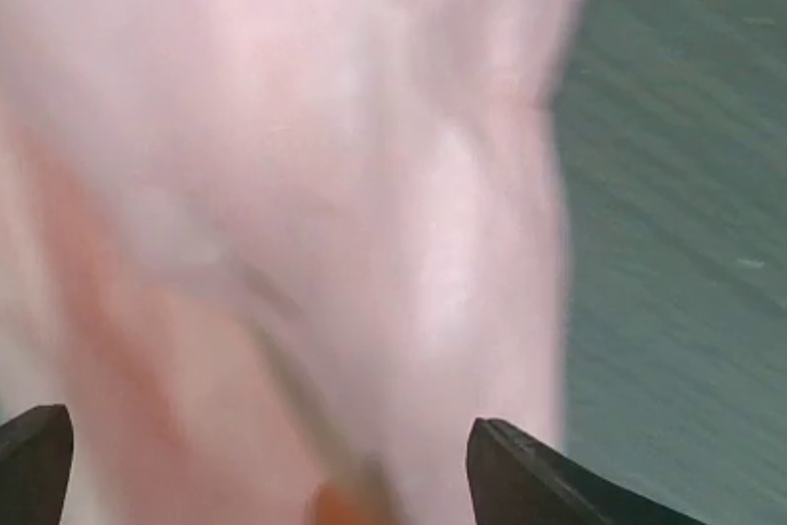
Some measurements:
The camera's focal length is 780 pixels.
How far should I advance the hand so its fingertips are level with the pink paper wrap at pixel (106,211) (inches)?
=> approximately 3.3 inches
left or right for the pink paper wrap at pixel (106,211)
=> left
